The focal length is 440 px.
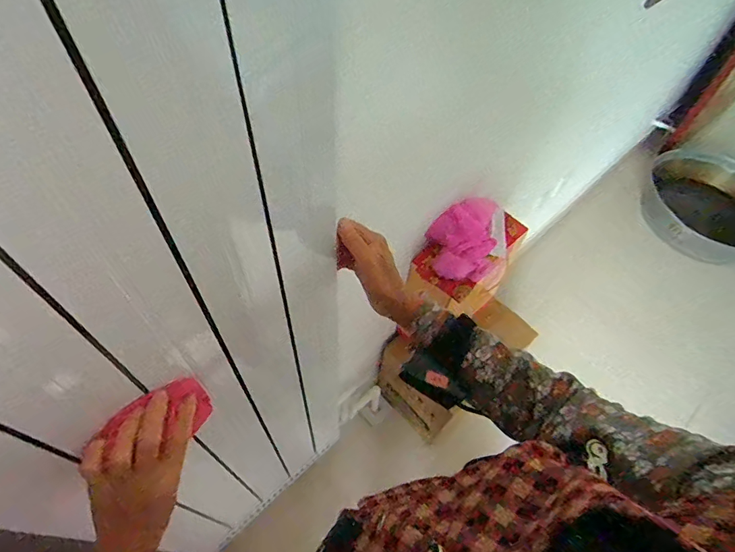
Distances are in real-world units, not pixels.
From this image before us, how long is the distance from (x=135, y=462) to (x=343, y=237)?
0.293m

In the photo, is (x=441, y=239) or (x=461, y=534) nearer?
(x=461, y=534)

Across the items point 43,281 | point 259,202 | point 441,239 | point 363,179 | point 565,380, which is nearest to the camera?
point 43,281

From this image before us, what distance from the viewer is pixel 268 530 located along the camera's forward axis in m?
0.988

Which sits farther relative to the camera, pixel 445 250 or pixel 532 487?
pixel 445 250

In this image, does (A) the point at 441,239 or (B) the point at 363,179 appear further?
(B) the point at 363,179

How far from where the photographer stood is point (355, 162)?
115.4cm

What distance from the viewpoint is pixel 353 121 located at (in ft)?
3.445

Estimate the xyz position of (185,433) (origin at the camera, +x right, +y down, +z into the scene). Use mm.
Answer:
(-176, 152, 423)

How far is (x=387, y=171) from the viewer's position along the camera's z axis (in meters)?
1.114

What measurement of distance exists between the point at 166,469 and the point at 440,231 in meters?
0.699

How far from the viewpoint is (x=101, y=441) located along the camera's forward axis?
38.6cm

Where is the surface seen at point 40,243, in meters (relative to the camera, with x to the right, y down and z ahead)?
(-0.187, -0.018, 0.250)

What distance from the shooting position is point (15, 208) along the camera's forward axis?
23.1 cm

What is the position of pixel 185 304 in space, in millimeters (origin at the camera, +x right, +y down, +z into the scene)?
(-155, 24, 373)

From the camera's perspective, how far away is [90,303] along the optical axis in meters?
0.300

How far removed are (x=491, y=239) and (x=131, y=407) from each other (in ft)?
2.568

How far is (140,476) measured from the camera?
1.294 ft

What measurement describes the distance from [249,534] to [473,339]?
2.564ft

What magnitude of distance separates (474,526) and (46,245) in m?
0.305

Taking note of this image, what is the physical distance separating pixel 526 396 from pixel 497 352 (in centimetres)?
5.0

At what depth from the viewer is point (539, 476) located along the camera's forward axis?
0.282 m

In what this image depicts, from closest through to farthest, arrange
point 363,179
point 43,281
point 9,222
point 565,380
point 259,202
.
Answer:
point 9,222
point 43,281
point 259,202
point 565,380
point 363,179
